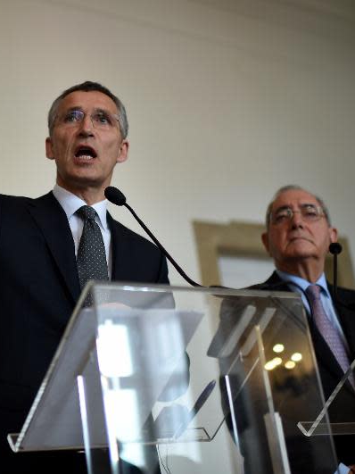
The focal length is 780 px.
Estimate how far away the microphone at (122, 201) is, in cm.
206.7
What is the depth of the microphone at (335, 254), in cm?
256.1
